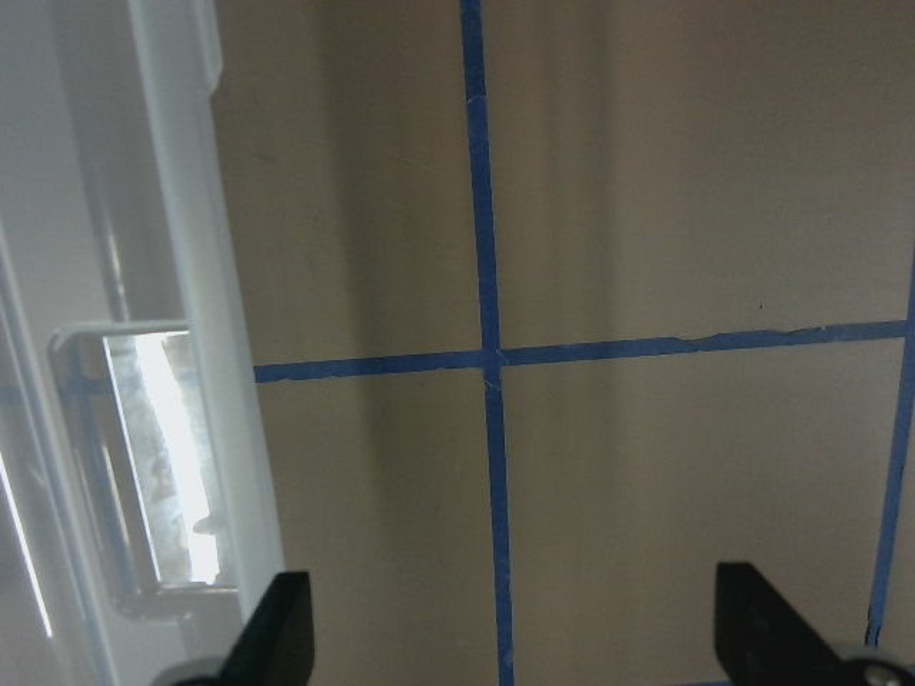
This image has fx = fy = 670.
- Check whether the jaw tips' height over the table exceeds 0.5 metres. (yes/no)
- no
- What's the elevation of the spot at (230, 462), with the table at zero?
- 0.190 metres
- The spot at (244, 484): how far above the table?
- 0.190 metres
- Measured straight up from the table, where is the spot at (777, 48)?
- 0.000 metres
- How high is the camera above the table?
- 0.352 metres
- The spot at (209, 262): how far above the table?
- 0.185 metres
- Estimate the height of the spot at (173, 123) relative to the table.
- 0.191 metres
